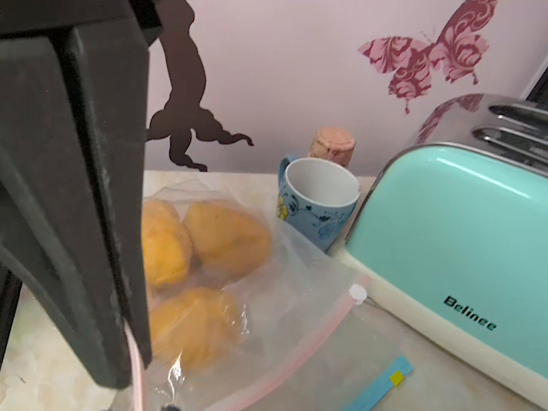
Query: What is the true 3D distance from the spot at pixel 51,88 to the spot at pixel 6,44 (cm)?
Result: Best guess: 1.2 cm.
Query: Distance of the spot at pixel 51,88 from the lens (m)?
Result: The camera is 0.077 m from the spot at pixel 51,88.
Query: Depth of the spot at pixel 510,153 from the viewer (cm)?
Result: 43.0 cm or so.
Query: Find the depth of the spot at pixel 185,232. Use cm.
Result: The camera is 40.1 cm from the spot at pixel 185,232.
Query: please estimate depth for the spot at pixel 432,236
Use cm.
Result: I'd say 46.2 cm.
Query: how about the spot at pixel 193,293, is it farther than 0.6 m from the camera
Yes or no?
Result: no
